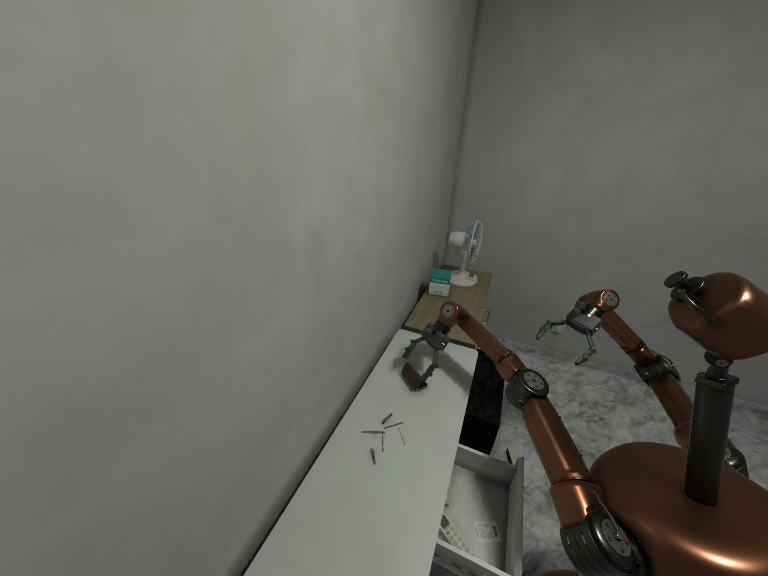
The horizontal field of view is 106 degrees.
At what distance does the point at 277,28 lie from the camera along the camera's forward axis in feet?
1.602

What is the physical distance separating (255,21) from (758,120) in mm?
2338

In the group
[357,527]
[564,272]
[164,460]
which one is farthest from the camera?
[564,272]

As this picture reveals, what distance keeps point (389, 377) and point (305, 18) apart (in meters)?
1.111

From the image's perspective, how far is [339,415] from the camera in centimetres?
110.7

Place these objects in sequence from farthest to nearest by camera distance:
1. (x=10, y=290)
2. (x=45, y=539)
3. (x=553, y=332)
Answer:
(x=553, y=332), (x=45, y=539), (x=10, y=290)

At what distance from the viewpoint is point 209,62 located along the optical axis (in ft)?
1.314

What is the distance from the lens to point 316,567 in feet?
2.288

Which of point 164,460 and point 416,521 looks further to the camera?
point 416,521

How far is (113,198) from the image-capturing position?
0.336 metres

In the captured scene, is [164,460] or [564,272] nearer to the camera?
[164,460]

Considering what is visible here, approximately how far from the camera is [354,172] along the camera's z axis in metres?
0.820

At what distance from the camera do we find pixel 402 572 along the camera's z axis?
27.29 inches

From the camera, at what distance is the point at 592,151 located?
5.802 ft

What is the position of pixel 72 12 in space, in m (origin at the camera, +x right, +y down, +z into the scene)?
(-0.295, -0.261, 0.277)

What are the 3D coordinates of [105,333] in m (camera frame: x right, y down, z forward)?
(-0.340, 0.056, 0.358)

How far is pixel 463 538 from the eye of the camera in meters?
0.883

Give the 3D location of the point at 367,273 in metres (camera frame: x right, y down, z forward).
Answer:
(-0.060, -0.052, 1.059)

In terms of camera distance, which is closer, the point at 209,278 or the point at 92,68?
the point at 92,68

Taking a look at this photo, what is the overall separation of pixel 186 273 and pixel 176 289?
0.088 ft

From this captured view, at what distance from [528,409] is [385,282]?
69.3 centimetres

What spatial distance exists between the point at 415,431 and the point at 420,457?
8.9 cm

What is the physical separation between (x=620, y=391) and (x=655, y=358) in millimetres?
1431
